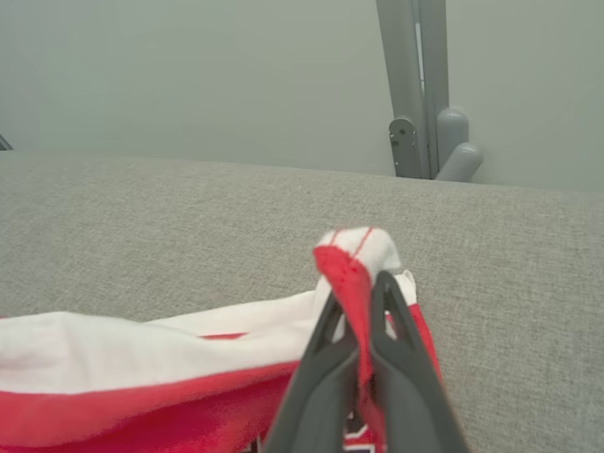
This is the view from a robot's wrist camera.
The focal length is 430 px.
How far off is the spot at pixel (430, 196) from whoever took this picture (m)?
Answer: 0.262 meters
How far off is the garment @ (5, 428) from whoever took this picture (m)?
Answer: 0.167 meters
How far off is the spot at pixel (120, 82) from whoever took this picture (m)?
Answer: 0.751 meters
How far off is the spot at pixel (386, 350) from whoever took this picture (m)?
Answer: 0.076 meters
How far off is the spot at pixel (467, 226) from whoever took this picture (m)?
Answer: 0.233 meters
